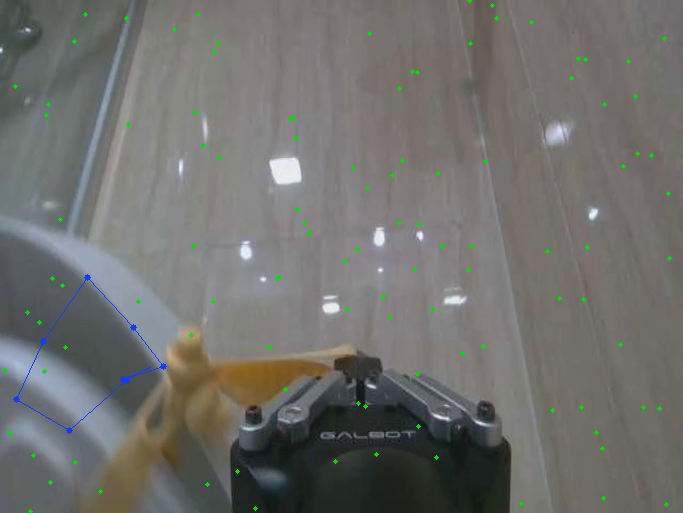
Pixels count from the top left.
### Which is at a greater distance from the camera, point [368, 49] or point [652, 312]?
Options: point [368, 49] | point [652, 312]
point [368, 49]

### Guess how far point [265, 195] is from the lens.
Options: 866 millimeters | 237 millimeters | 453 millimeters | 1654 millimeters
866 millimeters

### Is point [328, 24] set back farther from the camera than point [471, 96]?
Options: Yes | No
Yes

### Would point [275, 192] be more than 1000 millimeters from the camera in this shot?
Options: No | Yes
No

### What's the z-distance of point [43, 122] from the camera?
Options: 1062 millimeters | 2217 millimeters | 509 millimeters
1062 millimeters

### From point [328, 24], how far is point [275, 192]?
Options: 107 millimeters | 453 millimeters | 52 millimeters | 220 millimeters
453 millimeters

